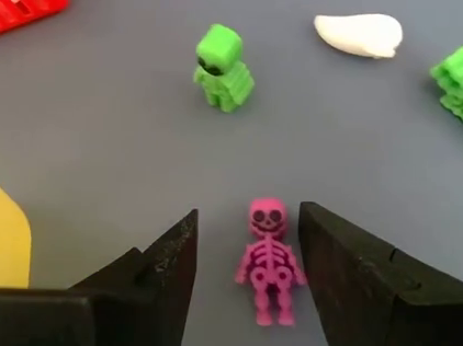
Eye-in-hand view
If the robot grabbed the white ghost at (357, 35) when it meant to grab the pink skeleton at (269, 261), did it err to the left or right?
right
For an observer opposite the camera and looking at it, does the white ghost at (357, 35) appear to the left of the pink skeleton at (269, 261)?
yes
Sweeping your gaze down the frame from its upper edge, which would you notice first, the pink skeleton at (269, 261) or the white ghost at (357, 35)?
the white ghost
